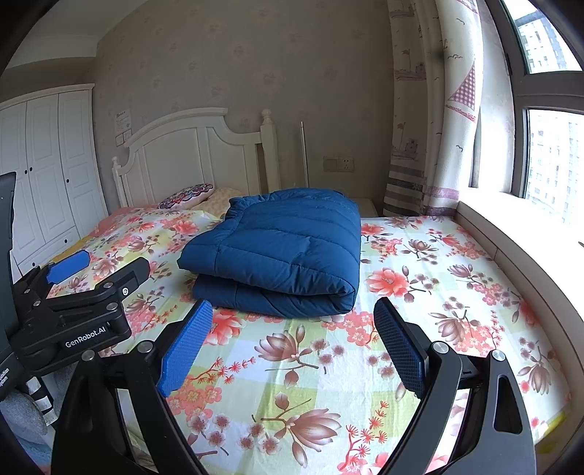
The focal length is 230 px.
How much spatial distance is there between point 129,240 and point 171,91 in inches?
50.42

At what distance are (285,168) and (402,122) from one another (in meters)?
0.702

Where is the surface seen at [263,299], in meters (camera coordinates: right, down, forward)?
(-0.041, 0.078, 0.296)

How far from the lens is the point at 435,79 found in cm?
38.9

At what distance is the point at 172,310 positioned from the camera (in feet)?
1.060

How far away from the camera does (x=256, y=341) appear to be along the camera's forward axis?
0.873ft

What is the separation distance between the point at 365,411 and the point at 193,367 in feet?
0.668

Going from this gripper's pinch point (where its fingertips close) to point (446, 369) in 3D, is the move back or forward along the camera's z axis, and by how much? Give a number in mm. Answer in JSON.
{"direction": "back", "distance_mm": 76}

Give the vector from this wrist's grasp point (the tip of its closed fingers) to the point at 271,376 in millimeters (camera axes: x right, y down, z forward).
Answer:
(-26, 114, 89)

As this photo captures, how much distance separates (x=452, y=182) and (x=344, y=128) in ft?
2.546

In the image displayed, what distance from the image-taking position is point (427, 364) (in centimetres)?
6.1

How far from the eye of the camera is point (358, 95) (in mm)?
988

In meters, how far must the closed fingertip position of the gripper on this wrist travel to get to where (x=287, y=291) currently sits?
0.148

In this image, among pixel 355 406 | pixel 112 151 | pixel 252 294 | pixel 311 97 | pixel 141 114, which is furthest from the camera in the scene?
pixel 112 151

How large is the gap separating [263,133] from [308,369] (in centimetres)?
119.1

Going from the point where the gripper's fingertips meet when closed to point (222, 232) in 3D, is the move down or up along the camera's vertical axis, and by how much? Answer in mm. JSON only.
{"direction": "up", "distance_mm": 50}

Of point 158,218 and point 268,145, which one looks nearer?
point 158,218

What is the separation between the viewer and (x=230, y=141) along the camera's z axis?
1205mm

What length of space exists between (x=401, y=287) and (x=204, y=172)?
1.347m

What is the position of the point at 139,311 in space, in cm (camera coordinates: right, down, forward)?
(-27.3, 12.3, 31.8)

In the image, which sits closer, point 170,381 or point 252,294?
point 170,381

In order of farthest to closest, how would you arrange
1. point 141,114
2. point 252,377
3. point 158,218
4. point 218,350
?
point 141,114, point 158,218, point 218,350, point 252,377

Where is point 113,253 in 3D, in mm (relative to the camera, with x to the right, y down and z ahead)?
(-456, 30, 437)

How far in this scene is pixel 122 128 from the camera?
1.317 metres

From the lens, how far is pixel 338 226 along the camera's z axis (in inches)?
12.92

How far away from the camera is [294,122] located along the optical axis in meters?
1.125

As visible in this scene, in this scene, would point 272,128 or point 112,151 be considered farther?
point 112,151
